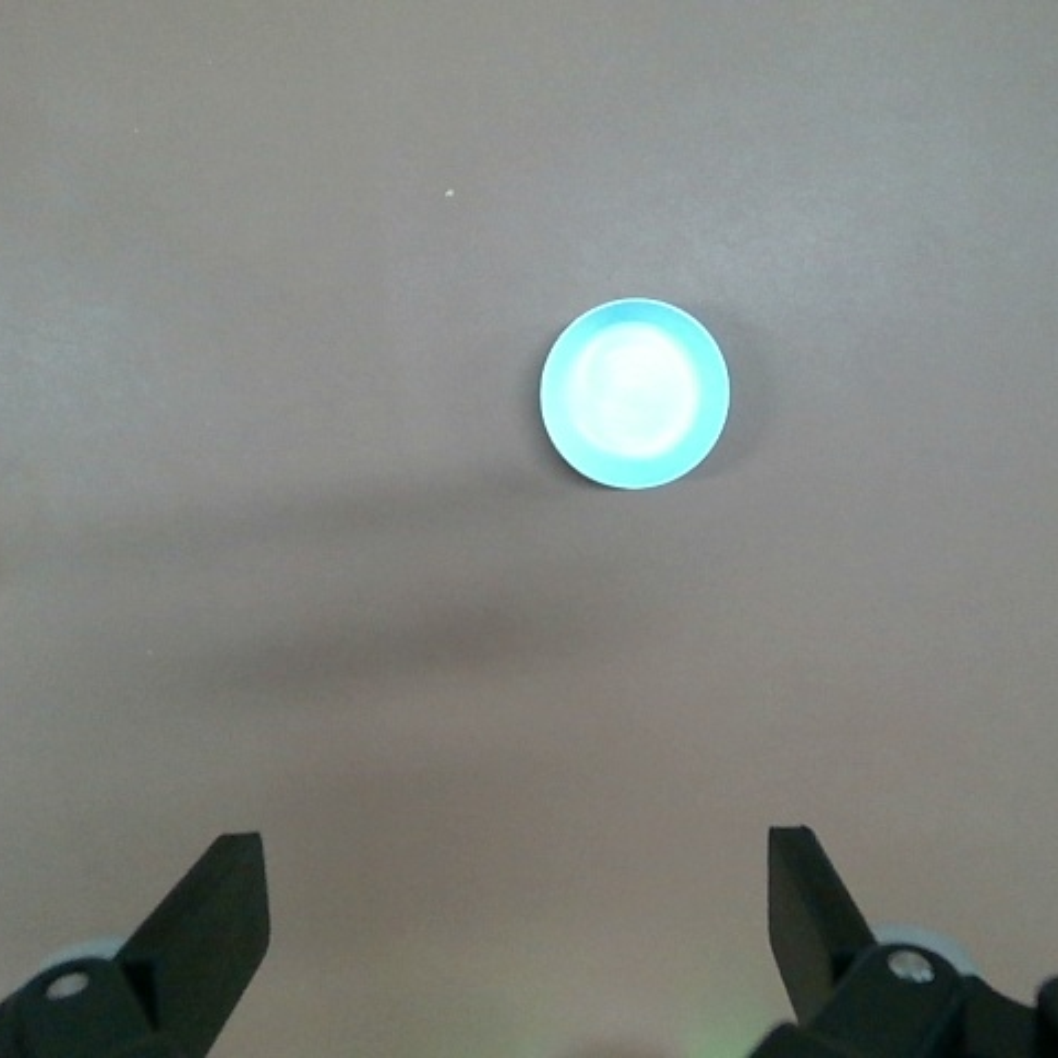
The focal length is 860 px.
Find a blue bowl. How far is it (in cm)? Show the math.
Pixel: (633, 395)
Edge pixels: (566, 462), (702, 327)
Size in the image = √((702 - 566)² + (462 - 327)²) = 192 px
Physical size ≈ 12.7 cm
Distance from the camera = focal length · physical size / size in the image = 860 · 12.7 / 192 = 56.9 cm
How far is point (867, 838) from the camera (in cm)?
64.4
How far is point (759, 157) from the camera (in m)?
0.556
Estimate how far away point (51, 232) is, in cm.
57.2
